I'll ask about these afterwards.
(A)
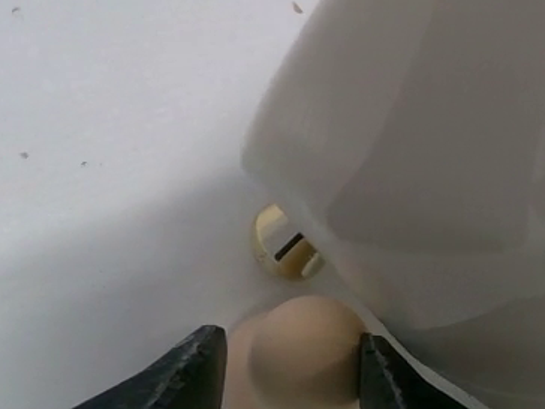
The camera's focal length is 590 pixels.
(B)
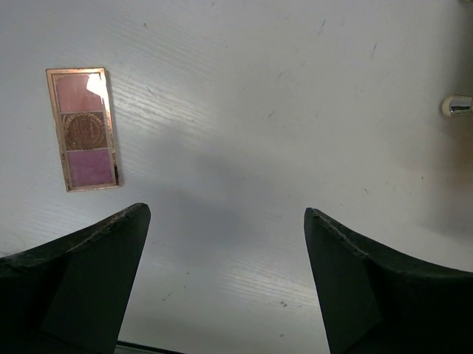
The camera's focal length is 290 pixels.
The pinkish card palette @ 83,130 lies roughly 0.173 m from the fingertips.
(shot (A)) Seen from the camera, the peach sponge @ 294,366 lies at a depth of 0.148 m.
